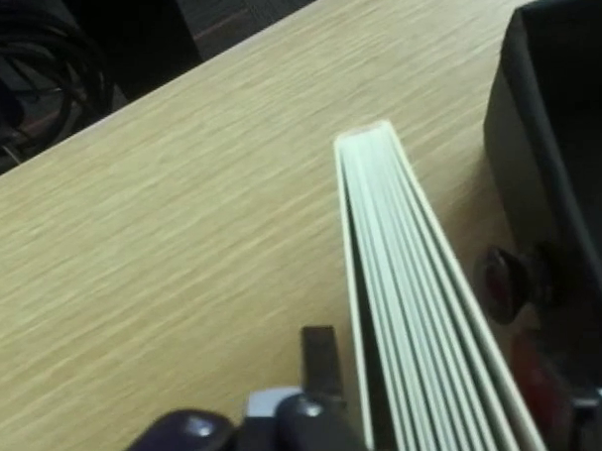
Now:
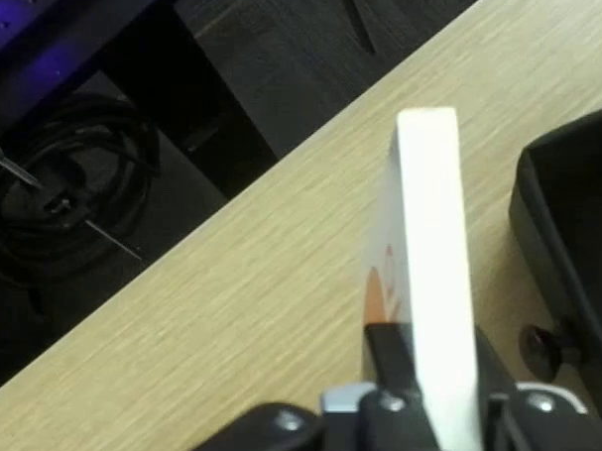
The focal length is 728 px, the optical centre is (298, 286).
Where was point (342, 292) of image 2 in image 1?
[266, 208]
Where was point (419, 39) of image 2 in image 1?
hidden
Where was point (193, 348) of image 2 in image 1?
[71, 253]
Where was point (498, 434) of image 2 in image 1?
on the gripper
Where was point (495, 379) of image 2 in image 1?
on the gripper
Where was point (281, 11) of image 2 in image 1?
hidden
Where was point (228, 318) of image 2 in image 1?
[121, 222]
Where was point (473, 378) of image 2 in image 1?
moved
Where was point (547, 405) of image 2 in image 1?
on the gripper
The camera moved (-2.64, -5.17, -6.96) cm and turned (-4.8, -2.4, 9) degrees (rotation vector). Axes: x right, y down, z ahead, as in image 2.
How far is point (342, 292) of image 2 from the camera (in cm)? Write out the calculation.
Match in image 1: (266, 208)
Lens distortion: small
Corrected for the turn = (266, 208) rotated by (4.8, 2.4, -9) degrees = (279, 150)
Parallax in y = 150 - 292 = -142 px
Pixels from centre = 150 - 286 = -136 px
Depth = (focal length · move down - pixels from centre · move ahead) / parallax = (728 · (-5.17) - (-136) · (-6.96)) / (-142) = (-3763.76 - 946.56) / (-142) = -4710.32 / (-142) = 33.2 cm
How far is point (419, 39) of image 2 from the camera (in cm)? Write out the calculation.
Match in image 1: hidden, so can't triangulate
Depth ≈ 113.9 cm
